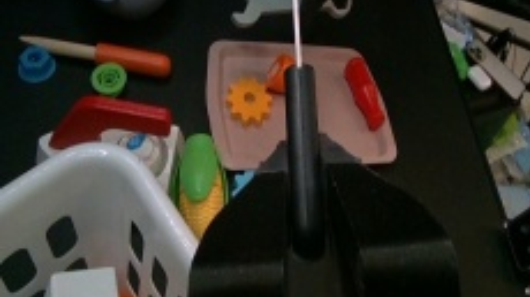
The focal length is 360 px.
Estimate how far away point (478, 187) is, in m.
0.453
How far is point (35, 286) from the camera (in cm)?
21.6
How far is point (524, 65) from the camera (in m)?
1.935
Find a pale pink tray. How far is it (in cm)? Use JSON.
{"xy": [339, 118], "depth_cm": 44.0}
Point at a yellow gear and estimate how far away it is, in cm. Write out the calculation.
Pixel: (250, 102)
Edge pixels: (226, 102), (270, 102)
Span in pixels = 270 - 226 = 44 px
Physical span: about 4.8 cm
Depth = focal length * physical span / span in pixels = 360 * 4.8 / 44 = 39.3 cm
